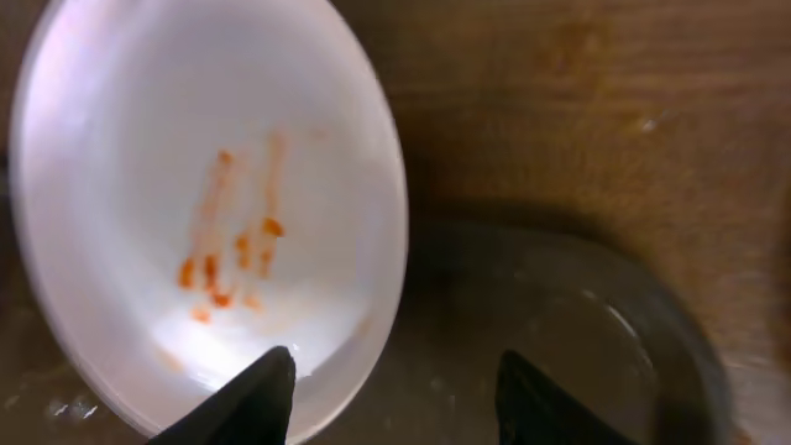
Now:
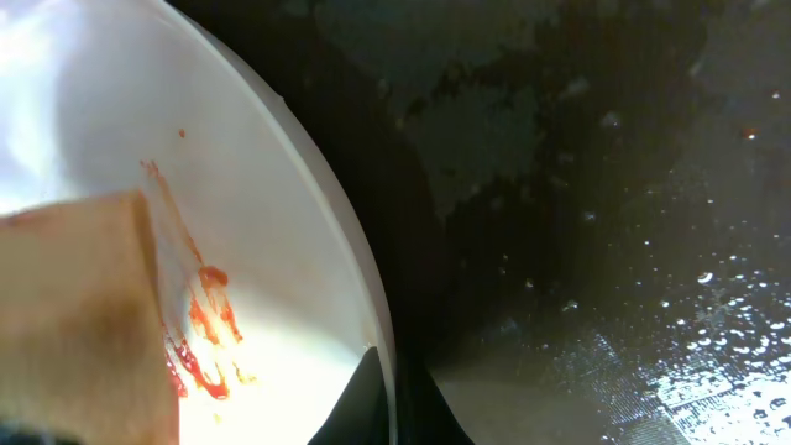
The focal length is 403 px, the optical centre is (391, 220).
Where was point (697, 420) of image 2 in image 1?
out of view
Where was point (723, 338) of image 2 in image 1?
out of view
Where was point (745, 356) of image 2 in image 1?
out of view
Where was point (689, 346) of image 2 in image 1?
out of view
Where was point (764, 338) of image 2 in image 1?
out of view
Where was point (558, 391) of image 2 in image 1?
out of view
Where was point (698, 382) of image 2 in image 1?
out of view
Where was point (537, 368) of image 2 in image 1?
out of view
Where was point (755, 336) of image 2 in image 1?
out of view
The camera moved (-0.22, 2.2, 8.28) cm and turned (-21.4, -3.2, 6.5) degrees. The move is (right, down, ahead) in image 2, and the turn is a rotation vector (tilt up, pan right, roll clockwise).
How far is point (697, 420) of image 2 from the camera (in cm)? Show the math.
In image 1: out of view, so can't triangulate
Estimated depth ≈ 7.6 cm
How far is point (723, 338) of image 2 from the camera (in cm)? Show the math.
In image 1: out of view, so can't triangulate
Estimated depth ≈ 7.1 cm
